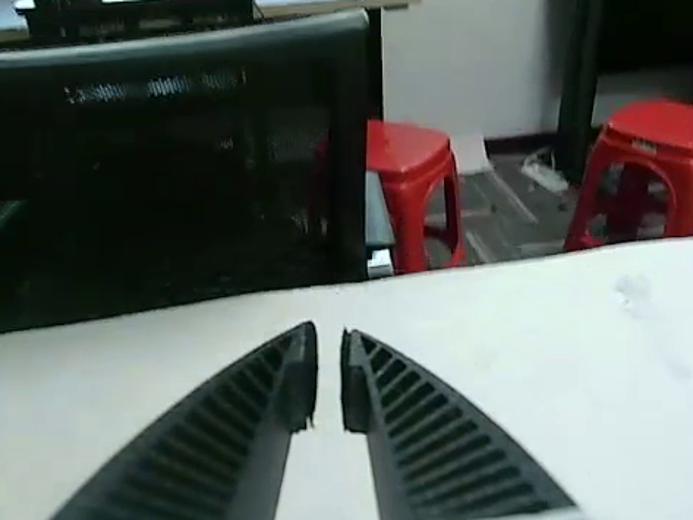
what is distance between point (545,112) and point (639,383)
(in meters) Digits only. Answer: 2.32
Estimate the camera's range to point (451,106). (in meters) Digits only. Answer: 2.49
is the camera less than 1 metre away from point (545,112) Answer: no
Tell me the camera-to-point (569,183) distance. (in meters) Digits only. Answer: 2.33
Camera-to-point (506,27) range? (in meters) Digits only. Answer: 2.36
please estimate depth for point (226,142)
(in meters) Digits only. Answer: 0.60
